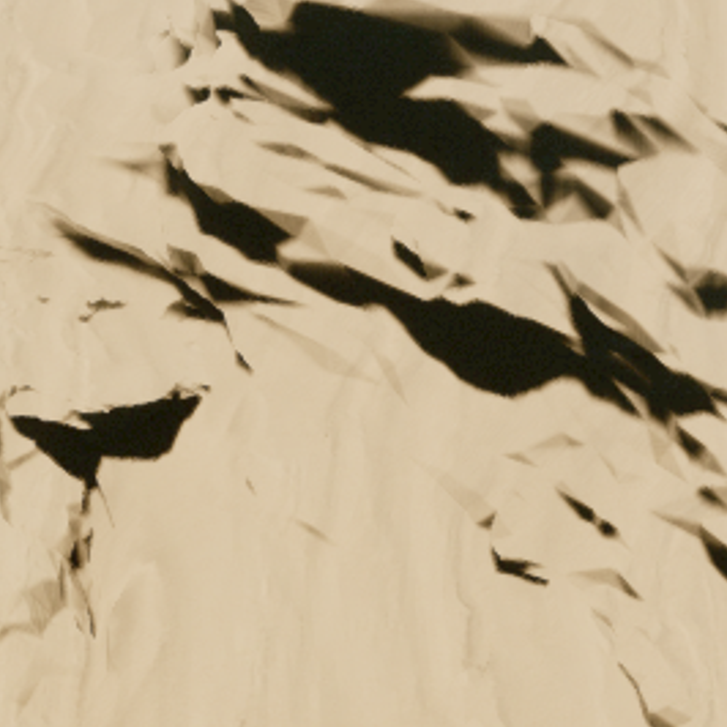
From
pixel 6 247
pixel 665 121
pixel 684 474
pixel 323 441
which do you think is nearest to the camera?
pixel 665 121

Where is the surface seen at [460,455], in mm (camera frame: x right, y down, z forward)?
(2181, 1937, 18740)

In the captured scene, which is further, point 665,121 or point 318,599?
point 318,599

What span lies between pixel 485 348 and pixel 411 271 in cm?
227

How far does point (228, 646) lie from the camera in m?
16.7

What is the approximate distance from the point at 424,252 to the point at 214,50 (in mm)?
7698

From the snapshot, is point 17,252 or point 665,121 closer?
point 665,121

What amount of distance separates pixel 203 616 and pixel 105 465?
4.72 metres

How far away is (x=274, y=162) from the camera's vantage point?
64.3ft

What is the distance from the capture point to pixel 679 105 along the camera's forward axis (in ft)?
51.0

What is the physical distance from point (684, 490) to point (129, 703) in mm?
10771

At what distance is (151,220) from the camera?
73.8 feet

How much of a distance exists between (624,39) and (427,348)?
25.0 ft

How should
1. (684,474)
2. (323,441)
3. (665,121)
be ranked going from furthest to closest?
(323,441) > (684,474) > (665,121)

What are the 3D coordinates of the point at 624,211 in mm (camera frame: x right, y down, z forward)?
(5143, -2994, 16414)

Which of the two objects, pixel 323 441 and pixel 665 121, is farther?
pixel 323 441

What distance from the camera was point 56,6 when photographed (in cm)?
2871

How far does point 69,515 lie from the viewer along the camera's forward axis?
19640 mm

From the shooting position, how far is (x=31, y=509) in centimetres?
1885

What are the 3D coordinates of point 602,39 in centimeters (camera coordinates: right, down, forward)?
(456, -617, 1588)

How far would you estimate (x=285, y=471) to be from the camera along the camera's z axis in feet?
60.7

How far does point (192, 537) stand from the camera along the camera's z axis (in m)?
18.2

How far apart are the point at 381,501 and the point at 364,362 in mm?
3061
